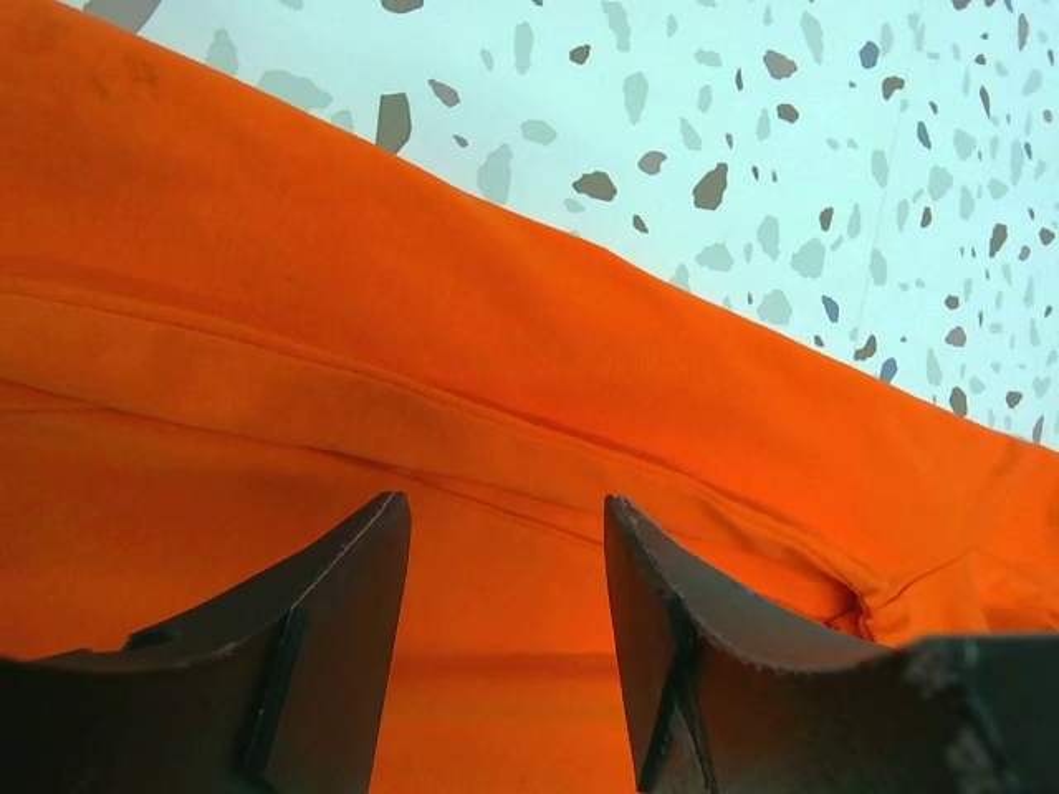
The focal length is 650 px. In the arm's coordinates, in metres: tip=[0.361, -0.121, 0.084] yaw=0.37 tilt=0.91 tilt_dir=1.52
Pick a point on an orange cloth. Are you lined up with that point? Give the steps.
Orange cloth: pixel (267, 326)
Going straight down, the gripper lands at: (422, 474)
Offset right in the image ≈ -0.044 m
Offset up in the image ≈ 0.044 m
Image right, in the arm's axes = (cos(yaw), sin(yaw)) = (cos(0.37), sin(0.37)) = (0.932, 0.362)
Image up, in the arm's axes = (-sin(yaw), cos(yaw)) = (-0.362, 0.932)
Move = offset right × image right + offset up × image up = -0.044 × (0.932, 0.362) + 0.044 × (-0.362, 0.932) = (-0.057, 0.025) m
Goal = tip + move = (0.361, -0.121) + (-0.057, 0.025) = (0.304, -0.096) m
Length of the move = √((-0.057)² + 0.025²) = 0.062 m
Lined up (within 0.02 m)? 0.062 ≥ 0.02, so no
